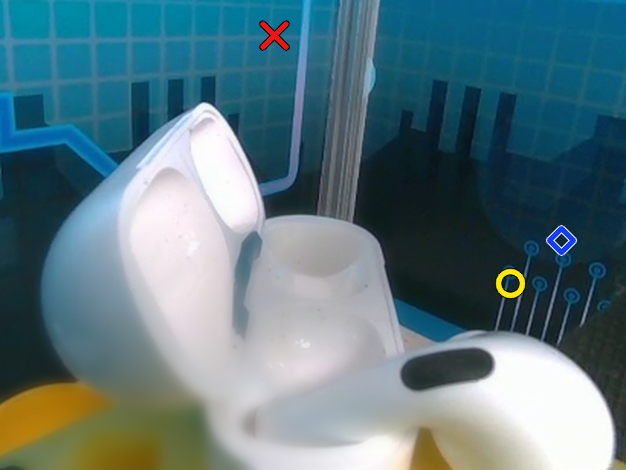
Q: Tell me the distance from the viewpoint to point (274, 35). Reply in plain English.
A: Point (274, 35) has a depth from the camera of 67.4 cm.
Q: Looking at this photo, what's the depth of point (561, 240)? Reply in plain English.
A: The z-distance from the camera to point (561, 240) is 67.6 cm.
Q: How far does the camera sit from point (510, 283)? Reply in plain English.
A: Seen from the camera, point (510, 283) lies at a depth of 72.8 cm.
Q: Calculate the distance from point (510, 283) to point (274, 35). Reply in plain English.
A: The distance from point (510, 283) to point (274, 35) is 40.7 cm.
